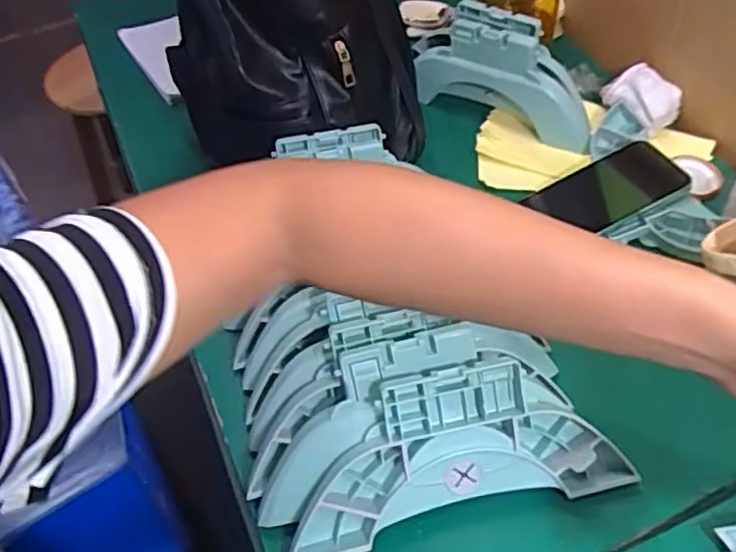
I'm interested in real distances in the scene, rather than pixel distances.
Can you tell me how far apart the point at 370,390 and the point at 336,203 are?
0.205 m

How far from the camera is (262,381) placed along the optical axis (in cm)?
55.5

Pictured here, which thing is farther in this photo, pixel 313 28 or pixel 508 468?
pixel 313 28

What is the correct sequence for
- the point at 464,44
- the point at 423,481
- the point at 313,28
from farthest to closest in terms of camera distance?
the point at 464,44, the point at 313,28, the point at 423,481

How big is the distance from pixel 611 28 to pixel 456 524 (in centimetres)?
64.2

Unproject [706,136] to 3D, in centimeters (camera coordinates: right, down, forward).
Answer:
(37.6, -15.5, 76.9)

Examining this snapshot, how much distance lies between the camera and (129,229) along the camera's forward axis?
0.955 ft

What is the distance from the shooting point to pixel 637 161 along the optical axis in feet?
2.609

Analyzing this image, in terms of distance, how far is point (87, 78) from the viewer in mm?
1209

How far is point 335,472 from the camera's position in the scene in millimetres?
489

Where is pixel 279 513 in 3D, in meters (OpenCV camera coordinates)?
(-0.063, 0.169, 0.499)

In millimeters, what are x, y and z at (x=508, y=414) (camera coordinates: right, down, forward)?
(99, 97, 492)

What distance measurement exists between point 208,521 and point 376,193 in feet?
3.234

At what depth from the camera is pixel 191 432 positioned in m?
1.212

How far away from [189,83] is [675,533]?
55.5 cm

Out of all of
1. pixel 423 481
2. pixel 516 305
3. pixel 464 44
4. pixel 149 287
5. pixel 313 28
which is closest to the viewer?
pixel 149 287

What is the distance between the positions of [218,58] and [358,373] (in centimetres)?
30.5

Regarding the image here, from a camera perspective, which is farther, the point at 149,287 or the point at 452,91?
the point at 452,91

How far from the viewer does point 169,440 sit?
1.212 meters

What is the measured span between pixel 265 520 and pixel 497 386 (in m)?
0.191

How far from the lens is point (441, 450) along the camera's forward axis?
0.483 metres

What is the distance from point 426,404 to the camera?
1.581 feet

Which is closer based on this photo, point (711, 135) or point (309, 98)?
point (309, 98)
